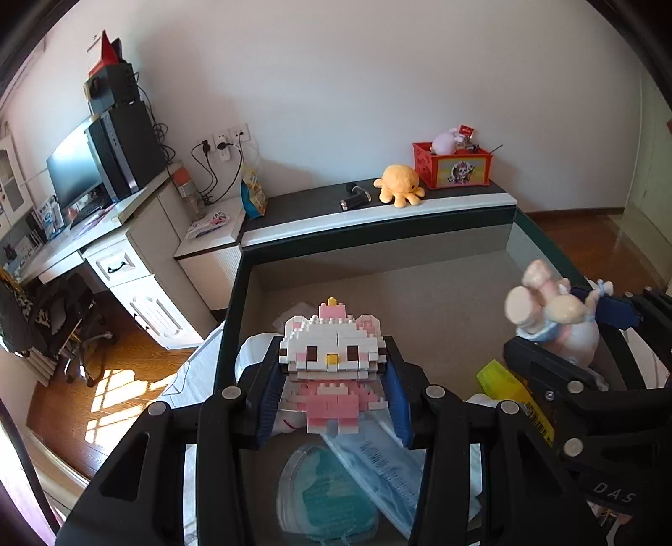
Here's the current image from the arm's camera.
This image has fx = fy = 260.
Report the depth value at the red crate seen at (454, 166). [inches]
37.4 inches or so.

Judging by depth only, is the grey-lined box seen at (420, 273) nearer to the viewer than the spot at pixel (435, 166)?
Yes

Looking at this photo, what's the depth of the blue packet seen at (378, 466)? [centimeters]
About 8.8 centimeters.

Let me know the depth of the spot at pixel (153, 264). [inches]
I'd estimate 31.2 inches.

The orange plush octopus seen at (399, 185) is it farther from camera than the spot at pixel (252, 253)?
Yes

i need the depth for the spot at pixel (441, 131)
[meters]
Its depth is about 1.031 meters.

